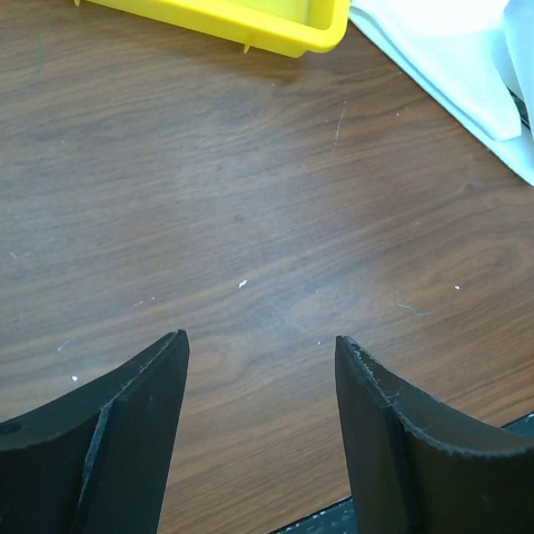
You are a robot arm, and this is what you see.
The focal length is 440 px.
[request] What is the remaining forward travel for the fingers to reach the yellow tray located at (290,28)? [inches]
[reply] Looks like 9.6 inches.
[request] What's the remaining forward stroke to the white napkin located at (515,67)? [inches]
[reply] About 12.6 inches.
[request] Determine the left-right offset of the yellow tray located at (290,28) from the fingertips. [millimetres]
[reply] 15 millimetres to the right, approximately.
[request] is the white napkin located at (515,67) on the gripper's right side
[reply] Yes.
